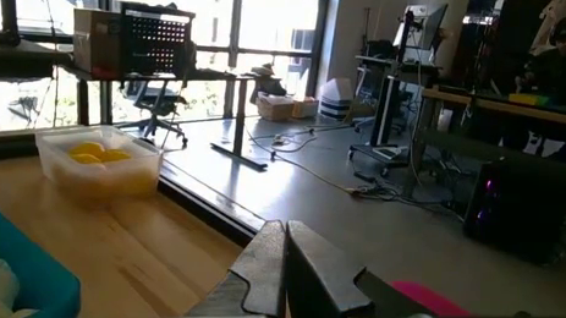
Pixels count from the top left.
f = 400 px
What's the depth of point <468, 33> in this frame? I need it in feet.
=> Point <468, 33> sits about 13.2 ft away.
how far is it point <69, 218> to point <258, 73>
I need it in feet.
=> roughly 9.9 ft
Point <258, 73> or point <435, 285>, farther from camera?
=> I'd go with point <258, 73>.
